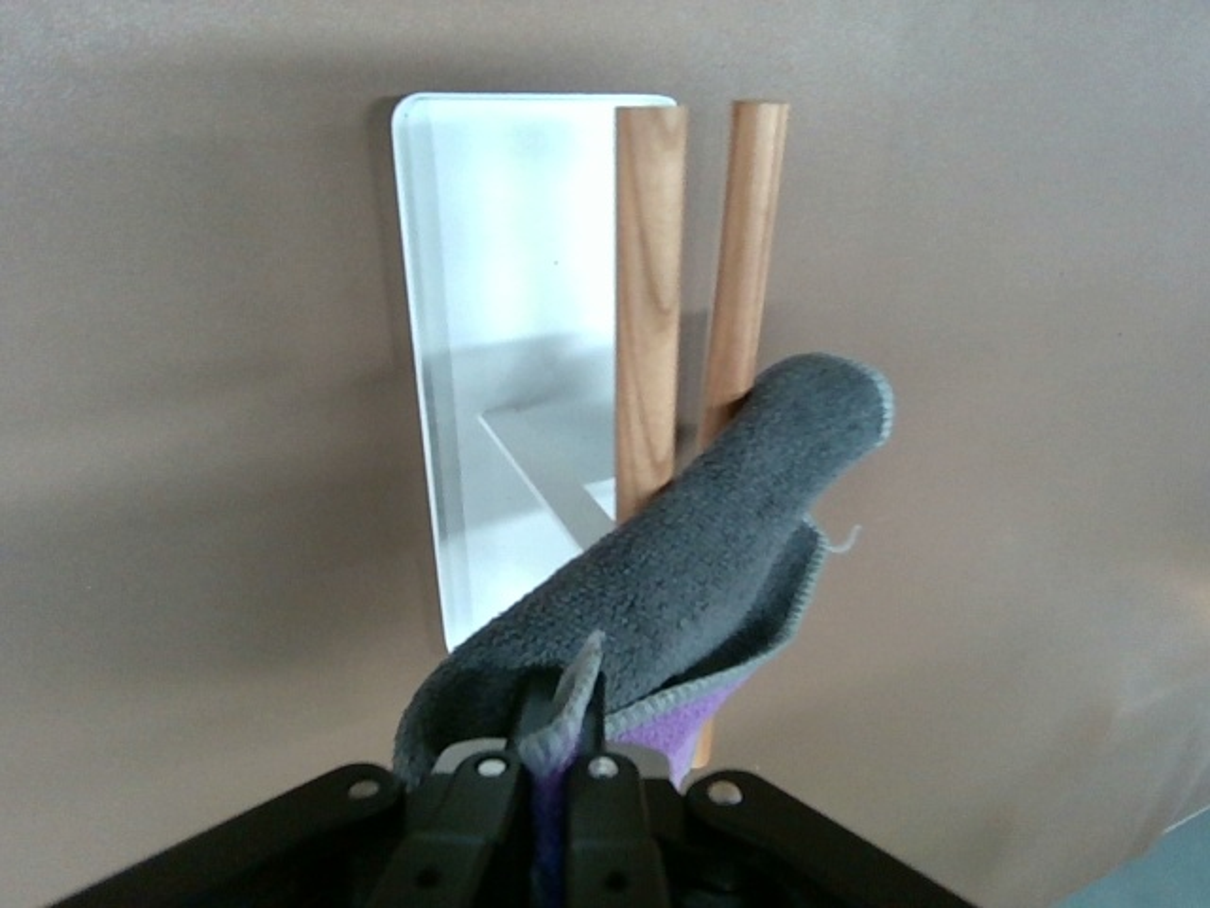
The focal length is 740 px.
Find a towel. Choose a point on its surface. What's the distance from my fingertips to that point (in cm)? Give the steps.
Where the fingertips would meet: at (564, 739), depth ≈ 16.4 cm
Towel: at (681, 568), depth ≈ 17.5 cm
Ahead = object depth − fingertip depth = 17.5 − 16.4 = 1.1 cm
Right of the fingertips ≈ 2.7 cm
Down from the fingertips ≈ -3.7 cm
Total distance = √(ahead² + right² + down²) = √(1.1² + 2.7² + (-3.7)²) = 4.7 cm
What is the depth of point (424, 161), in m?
0.249
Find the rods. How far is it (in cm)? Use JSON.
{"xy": [651, 265], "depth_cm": 16.2}
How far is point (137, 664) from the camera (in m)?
0.289
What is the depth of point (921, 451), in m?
0.420
